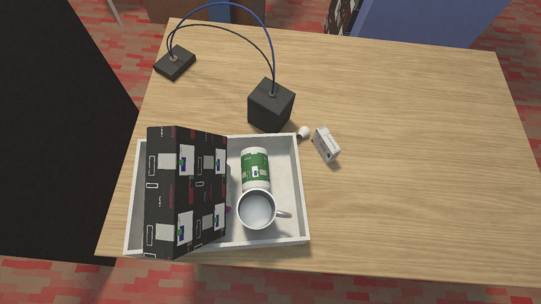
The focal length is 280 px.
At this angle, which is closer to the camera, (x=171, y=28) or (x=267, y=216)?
(x=267, y=216)

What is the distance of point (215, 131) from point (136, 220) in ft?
0.975

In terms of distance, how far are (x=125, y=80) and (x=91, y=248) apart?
1.153m

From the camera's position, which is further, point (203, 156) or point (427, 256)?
point (427, 256)

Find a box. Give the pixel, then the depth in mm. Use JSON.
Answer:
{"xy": [325, 145], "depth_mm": 698}

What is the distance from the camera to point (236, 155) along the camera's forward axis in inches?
28.92

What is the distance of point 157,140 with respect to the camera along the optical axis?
1.467 feet

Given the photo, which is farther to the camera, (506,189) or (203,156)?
(506,189)

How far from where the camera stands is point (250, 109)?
714 millimetres

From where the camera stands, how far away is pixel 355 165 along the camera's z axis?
0.750m

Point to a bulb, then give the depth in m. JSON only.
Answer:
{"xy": [302, 133], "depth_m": 0.751}

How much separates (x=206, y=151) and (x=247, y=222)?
7.76 inches

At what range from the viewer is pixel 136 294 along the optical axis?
1.350 meters

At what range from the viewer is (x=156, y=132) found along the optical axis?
0.449m

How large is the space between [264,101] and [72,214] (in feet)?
2.919

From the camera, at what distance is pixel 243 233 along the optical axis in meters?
0.652

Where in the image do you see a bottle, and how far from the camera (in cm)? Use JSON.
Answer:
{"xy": [255, 169], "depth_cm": 64.9}

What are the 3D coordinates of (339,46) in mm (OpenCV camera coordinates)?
(233, -355, 933)

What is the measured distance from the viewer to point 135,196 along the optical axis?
23.89 inches

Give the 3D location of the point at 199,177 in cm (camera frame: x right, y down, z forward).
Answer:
(-12.7, 4.5, 49.5)
